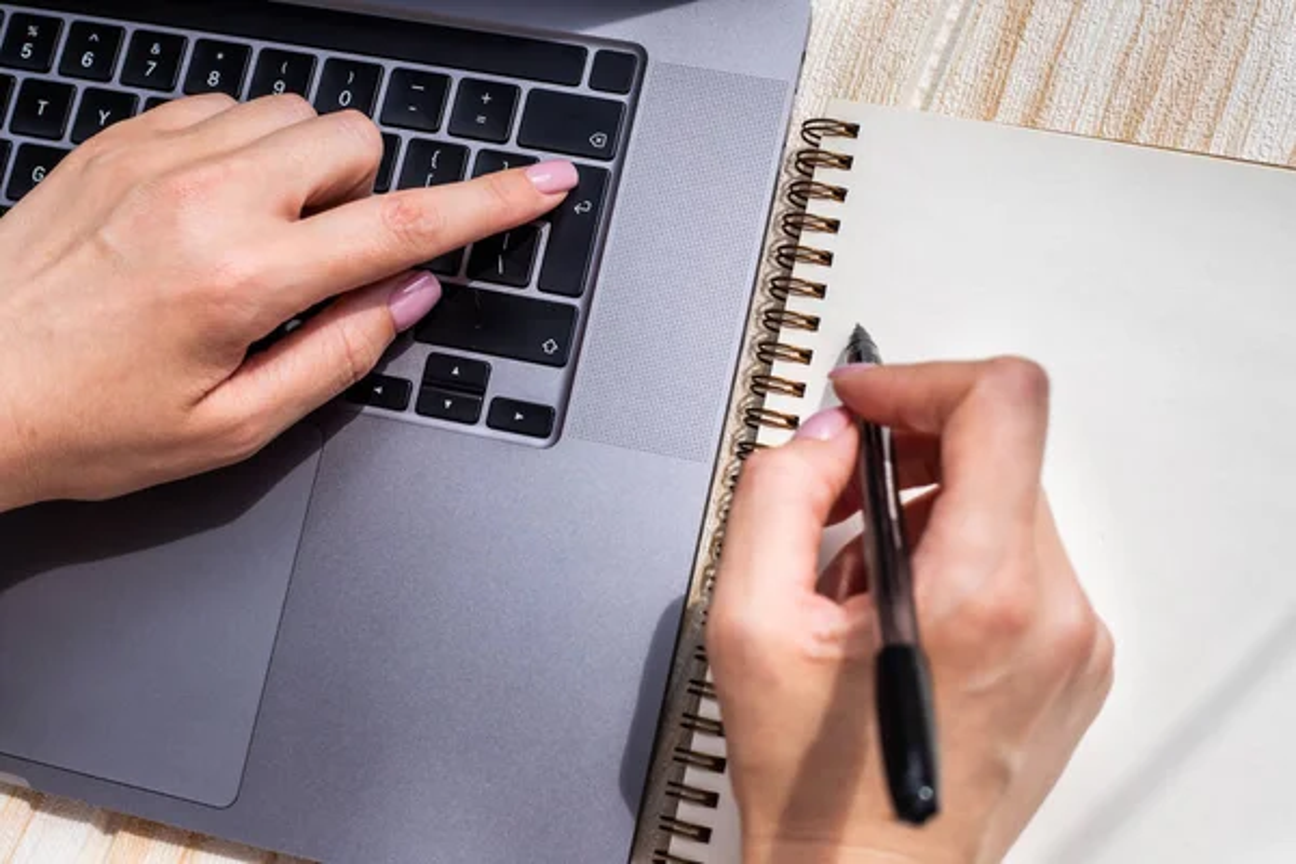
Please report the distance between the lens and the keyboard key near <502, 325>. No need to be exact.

556 mm

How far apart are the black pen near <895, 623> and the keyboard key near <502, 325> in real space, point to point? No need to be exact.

180 mm

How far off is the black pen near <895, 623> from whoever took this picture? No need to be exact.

430 mm

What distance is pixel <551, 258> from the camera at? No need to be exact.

558 mm

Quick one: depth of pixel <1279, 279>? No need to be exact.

533 mm

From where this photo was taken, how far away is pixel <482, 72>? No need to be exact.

572 mm

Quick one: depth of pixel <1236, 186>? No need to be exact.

539 mm

